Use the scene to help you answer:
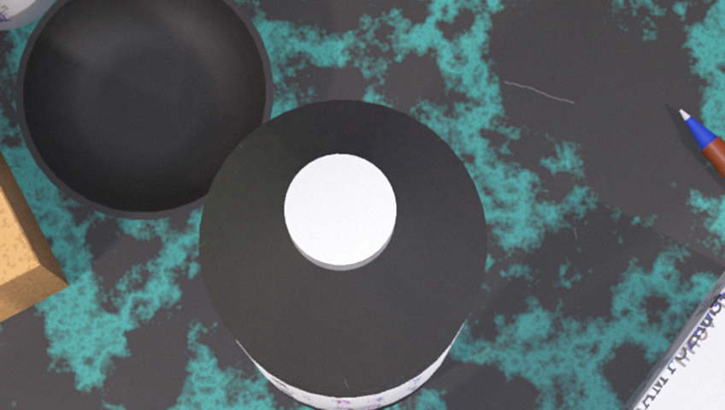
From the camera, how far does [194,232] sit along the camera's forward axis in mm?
922

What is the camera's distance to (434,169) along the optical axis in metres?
0.671

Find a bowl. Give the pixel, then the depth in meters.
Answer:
(141, 100), 0.925 meters

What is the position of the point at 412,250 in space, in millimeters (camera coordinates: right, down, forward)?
(14, 13, 645)

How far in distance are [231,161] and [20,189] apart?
25.5cm

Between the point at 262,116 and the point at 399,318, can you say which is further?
the point at 262,116

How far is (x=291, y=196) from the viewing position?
0.610 m

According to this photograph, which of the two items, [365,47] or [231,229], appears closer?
[231,229]

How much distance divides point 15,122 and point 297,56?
11.9cm

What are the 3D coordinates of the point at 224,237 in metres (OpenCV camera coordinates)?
(-0.041, 0.010, 0.671)

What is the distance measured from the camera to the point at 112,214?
0.894 meters

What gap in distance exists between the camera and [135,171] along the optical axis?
92.1 centimetres

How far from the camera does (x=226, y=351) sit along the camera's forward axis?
0.916 m

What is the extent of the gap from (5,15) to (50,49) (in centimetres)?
2.2

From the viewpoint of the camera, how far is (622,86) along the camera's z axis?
3.051ft

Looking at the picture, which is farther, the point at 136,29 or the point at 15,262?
the point at 136,29

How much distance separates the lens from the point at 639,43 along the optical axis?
932mm

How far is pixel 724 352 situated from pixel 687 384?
0.062 ft
